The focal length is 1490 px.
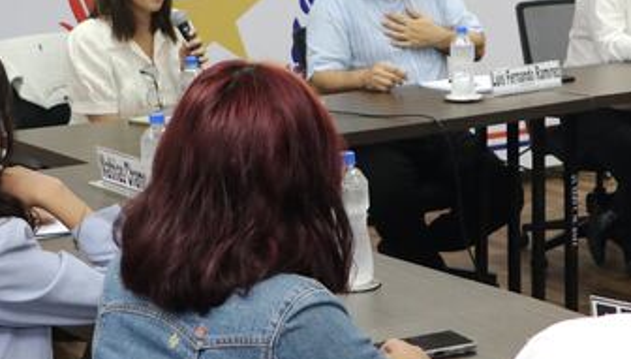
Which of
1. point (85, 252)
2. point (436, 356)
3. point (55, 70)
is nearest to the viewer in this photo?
point (436, 356)

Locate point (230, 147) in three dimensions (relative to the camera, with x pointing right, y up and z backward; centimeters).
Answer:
(-9, 3, -159)

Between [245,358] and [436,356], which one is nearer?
[245,358]

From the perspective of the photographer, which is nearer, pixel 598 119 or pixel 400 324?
pixel 400 324

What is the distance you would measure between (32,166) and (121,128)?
306mm

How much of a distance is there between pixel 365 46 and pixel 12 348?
260 centimetres

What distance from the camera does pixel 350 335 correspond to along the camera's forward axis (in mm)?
1555

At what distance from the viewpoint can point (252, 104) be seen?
1610 millimetres

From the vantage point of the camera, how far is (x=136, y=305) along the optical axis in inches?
64.4

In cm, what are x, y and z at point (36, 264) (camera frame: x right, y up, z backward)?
(-39, -12, -210)

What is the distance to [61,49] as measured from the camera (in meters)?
4.82

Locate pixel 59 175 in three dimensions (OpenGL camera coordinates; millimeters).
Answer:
(-576, 9, -3379)

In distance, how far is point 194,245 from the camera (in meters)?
1.59

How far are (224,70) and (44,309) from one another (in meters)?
0.62

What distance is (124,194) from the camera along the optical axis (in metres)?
3.14

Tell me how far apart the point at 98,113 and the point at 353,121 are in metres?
0.92

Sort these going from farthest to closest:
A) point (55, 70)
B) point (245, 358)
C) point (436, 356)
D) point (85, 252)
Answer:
point (55, 70), point (85, 252), point (436, 356), point (245, 358)

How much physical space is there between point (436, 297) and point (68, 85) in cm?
259

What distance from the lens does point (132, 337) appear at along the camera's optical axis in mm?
1632

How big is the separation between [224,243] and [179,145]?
12cm

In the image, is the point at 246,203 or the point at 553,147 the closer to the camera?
the point at 246,203

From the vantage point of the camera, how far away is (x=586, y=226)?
537 centimetres

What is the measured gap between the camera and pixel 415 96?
14.1 feet
